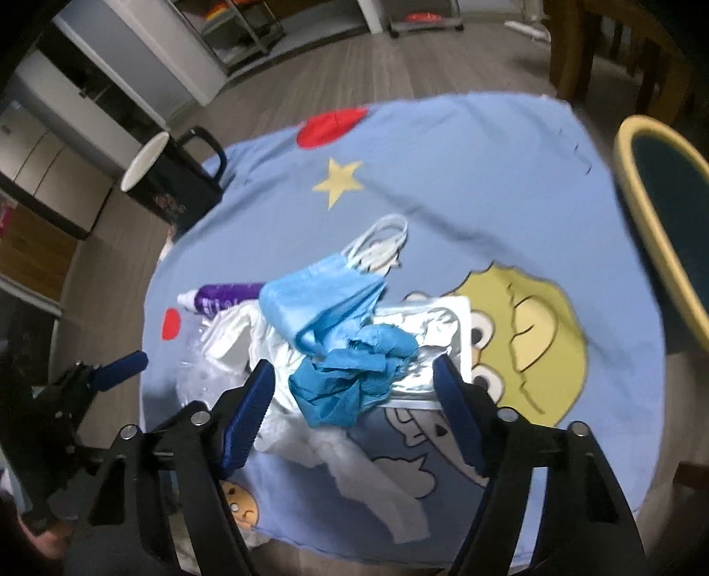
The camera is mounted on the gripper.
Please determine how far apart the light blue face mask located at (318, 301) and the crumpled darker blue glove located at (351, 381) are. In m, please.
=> 0.047m
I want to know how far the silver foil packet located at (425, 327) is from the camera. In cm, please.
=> 16.5cm
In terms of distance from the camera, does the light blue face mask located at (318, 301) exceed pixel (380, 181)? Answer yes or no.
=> no
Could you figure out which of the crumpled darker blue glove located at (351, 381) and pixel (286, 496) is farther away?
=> pixel (286, 496)
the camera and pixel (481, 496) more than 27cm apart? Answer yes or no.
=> no
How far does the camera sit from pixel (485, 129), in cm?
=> 20.1cm
